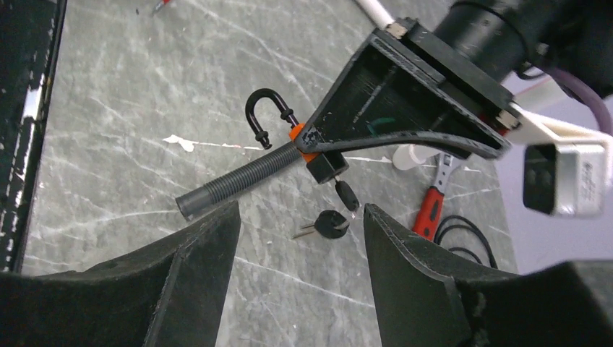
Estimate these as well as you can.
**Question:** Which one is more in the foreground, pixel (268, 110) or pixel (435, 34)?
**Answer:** pixel (435, 34)

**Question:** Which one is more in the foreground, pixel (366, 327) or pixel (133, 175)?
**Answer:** pixel (133, 175)

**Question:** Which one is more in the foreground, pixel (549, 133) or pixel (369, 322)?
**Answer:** pixel (549, 133)

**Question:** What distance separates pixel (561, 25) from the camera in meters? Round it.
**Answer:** 0.20 metres

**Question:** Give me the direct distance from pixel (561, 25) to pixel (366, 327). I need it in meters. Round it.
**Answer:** 0.37 metres

